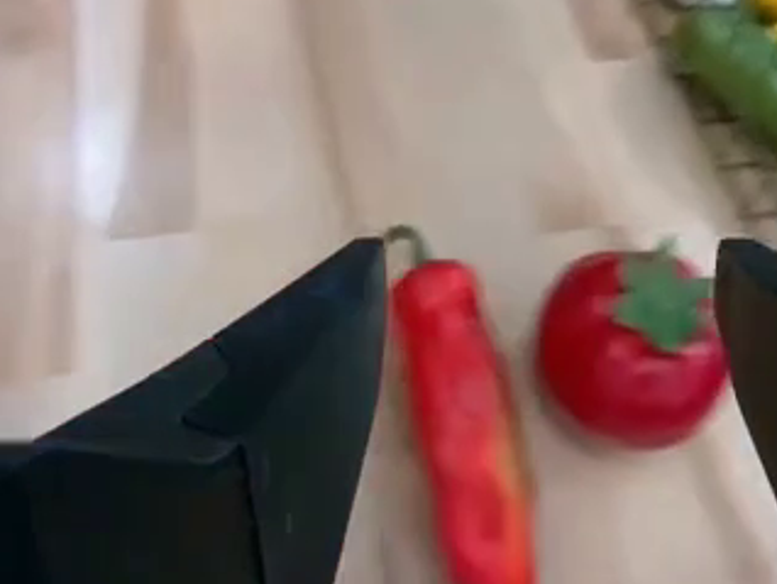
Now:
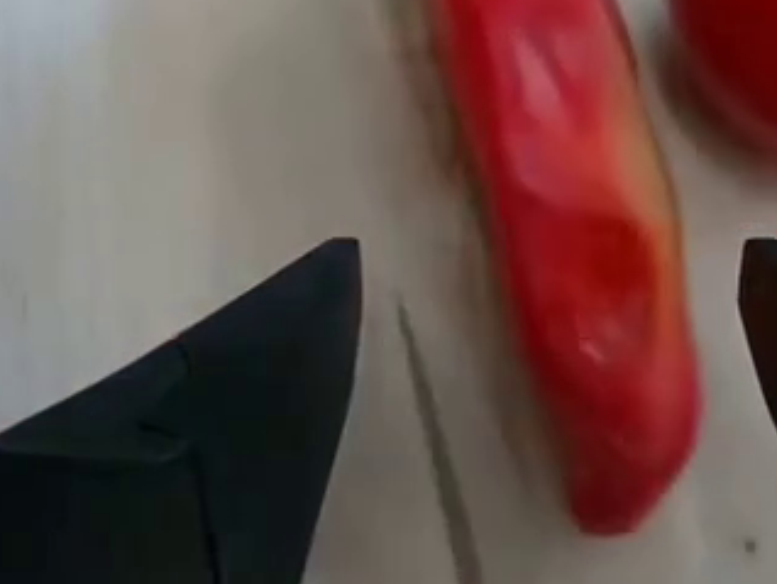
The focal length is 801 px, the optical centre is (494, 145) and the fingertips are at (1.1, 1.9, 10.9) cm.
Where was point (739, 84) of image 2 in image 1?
[564, 405]
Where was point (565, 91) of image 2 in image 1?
[468, 420]
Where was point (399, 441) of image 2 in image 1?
out of view
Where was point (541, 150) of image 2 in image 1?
[454, 452]
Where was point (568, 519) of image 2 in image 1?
out of view
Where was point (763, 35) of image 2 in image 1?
[573, 383]
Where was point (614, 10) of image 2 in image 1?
[498, 366]
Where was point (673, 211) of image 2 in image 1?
[525, 483]
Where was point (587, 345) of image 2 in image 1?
[477, 563]
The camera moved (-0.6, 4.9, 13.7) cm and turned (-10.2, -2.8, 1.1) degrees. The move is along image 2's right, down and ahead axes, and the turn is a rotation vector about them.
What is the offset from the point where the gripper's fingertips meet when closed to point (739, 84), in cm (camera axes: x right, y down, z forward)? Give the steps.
Same point in image 1: (564, 405)
Lens distortion: small
With the camera's turn undone = (564, 405) rotated by (10.2, 2.8, -1.1) degrees = (604, 254)
Disparity in y = 254 − 84 = 170 px
Pixels from centre = 254 − 145 = 109 px
Depth = (focal length × move down − pixels from centre × move ahead) ÷ disparity = (801 × 4.9 − 109 × 13.7) ÷ 170 = (3924.9 − 1493.3) ÷ 170 = 2431.6 ÷ 170 = 14.3 cm
Right of the camera = (x − centre x) × depth ÷ focal length = (739 − 494) × 14.3 ÷ 801 = 4.4 cm
Down from the camera = (y − centre y) × depth ÷ focal length = (84 − 145) × 14.3 ÷ 801 = -1.1 cm
Offset = (right, down, depth) − fingertips = (4.4, -1.1, 14.3) − (1.1, 1.9, 10.9) = (3.3, -3.0, 3.4) cm
Between the fingers? no
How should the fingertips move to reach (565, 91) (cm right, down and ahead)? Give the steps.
Same point in image 1: (468, 420)
Lens distortion: small
With the camera's turn undone = (468, 420) rotated by (10.2, 2.8, -1.1) degrees = (511, 268)
Disparity in y = 268 − 91 = 177 px
Pixels from centre = 268 − 145 = 123 px
Depth = (focal length × move down − pixels from centre × move ahead) ÷ disparity = (801 × 4.9 − 123 × 13.7) ÷ 177 = (3924.9 − 1685.1) ÷ 177 = 2239.8 ÷ 177 = 12.7 cm
Right of the camera = (x − centre x) × depth ÷ focal length = (565 − 494) × 12.7 ÷ 801 = 1.1 cm
Down from the camera = (y − centre y) × depth ÷ focal length = (91 − 145) × 12.7 ÷ 801 = -0.9 cm
Offset = (right, down, depth) − fingertips = (1.1, -0.9, 12.7) − (1.1, 1.9, 10.9) = (0.0, -2.8, 1.8) cm
Between the fingers? no
